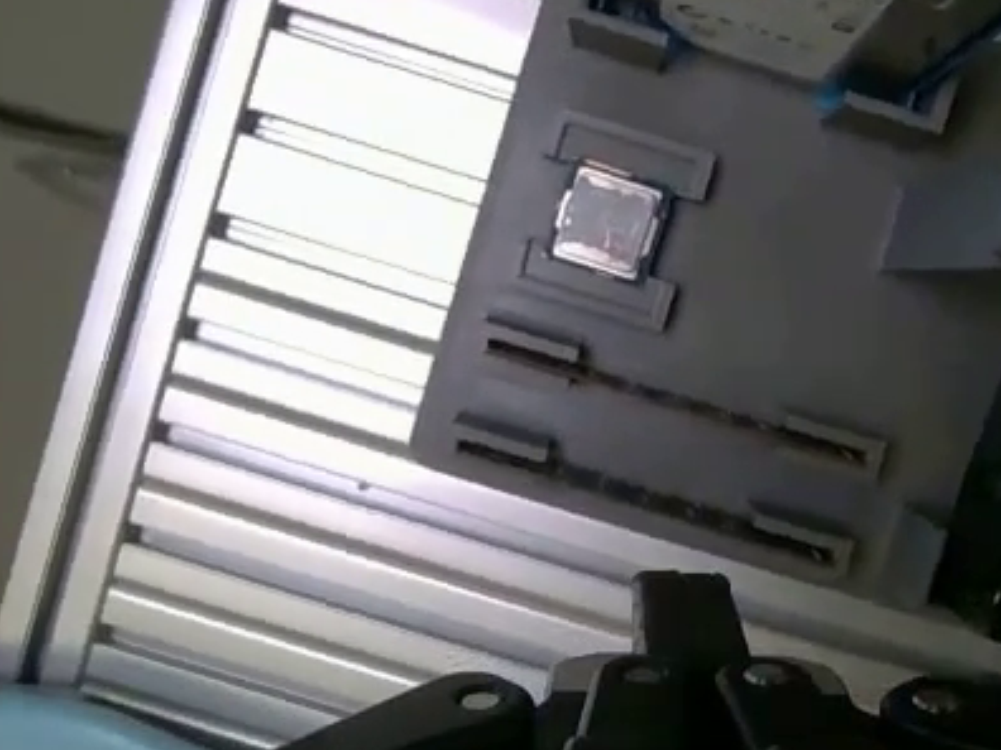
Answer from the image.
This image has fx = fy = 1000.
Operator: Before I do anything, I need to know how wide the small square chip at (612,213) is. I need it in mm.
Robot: 35 mm
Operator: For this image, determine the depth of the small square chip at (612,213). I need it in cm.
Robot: 34.5 cm
